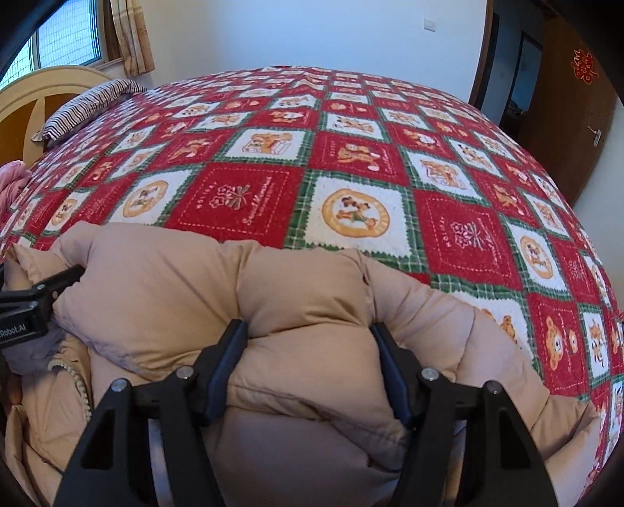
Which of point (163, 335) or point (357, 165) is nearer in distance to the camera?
point (163, 335)

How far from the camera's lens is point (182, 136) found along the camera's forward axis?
27.3 centimetres

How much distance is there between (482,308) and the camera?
12.7 centimetres

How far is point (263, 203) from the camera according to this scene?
174 millimetres

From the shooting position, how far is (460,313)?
0.10 meters

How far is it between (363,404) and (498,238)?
0.20 meters

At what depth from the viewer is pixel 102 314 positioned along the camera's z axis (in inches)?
3.35

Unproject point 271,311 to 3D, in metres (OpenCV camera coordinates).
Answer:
(-0.014, 0.019, 0.100)

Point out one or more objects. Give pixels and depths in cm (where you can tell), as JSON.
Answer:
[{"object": "cream headboard", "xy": [47, 84]}, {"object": "red-and-white checked bedspread", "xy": [242, 199], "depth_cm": 17.7}]

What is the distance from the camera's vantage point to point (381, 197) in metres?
0.18

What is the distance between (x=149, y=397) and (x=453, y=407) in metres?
0.10

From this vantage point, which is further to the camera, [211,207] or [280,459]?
[211,207]

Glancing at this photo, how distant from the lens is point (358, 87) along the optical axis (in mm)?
493

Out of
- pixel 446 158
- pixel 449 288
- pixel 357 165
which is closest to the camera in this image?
pixel 449 288

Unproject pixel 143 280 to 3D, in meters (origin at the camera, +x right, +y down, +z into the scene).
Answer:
(-0.079, 0.007, 0.098)

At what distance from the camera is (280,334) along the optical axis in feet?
0.31

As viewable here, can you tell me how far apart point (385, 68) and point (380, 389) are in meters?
1.95

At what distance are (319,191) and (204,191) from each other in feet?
0.32
